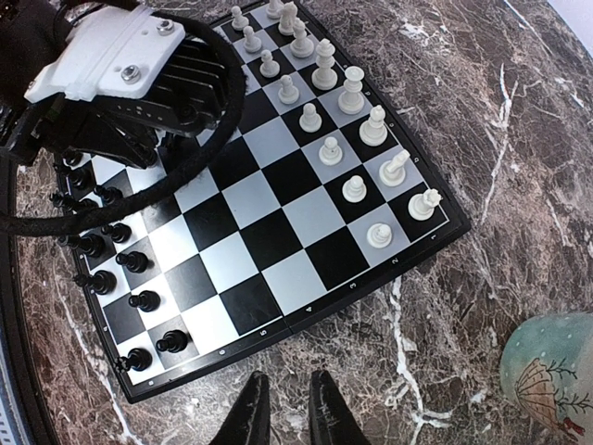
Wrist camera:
### Range to pixel (39, 68) in m? No need to be exact. Answer in JSON.
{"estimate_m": 0.10}

### depth from camera for the board at (279, 233)
(in m) No need to be exact. Answer in JSON.
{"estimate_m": 0.21}

### What's the depth of pixel (426, 178) in this frame in m? No need to be exact. Answer in JSON.
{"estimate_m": 0.21}

### I'm wondering how far the board at (279, 233) is from pixel (39, 68). (in m) No need to be exact. Answer in JSON.
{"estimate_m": 0.17}

### How do pixel (184, 36) and pixel (528, 245) compare, which is closer to the camera? Answer in JSON.
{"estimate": "pixel (184, 36)"}

